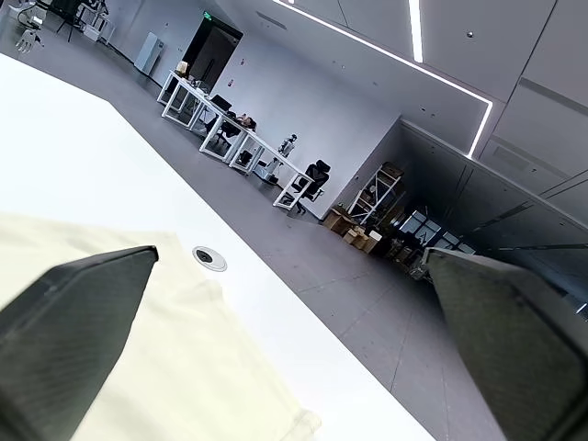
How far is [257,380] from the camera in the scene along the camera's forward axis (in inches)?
11.70

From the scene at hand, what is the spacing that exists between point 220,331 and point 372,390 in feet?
0.803

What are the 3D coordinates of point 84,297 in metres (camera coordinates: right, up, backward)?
(-0.045, -0.013, -0.061)

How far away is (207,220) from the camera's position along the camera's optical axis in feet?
1.779

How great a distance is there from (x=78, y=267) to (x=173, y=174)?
0.637m

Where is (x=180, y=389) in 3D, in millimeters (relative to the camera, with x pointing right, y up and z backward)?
(-97, -131, -239)

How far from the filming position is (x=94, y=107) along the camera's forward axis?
68.2cm

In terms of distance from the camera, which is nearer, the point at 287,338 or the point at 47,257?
the point at 47,257

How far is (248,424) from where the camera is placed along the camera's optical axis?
252 mm

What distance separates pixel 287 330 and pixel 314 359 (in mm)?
54

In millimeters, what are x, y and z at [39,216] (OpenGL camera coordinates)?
(-273, 21, -298)

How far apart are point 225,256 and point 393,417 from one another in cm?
34.2

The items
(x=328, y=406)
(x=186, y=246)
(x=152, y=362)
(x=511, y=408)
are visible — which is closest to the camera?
(x=511, y=408)

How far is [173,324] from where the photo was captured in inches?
11.38

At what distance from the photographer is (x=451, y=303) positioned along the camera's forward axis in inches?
3.21

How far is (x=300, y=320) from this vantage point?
0.442m

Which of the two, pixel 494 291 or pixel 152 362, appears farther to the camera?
pixel 152 362

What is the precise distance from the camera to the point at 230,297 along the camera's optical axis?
385mm

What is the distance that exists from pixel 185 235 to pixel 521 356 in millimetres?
451

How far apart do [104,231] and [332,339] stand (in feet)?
1.162

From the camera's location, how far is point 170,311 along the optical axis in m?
0.300

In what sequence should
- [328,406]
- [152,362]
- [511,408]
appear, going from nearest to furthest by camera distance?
[511,408] < [152,362] < [328,406]

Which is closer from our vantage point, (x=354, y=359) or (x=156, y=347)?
(x=156, y=347)
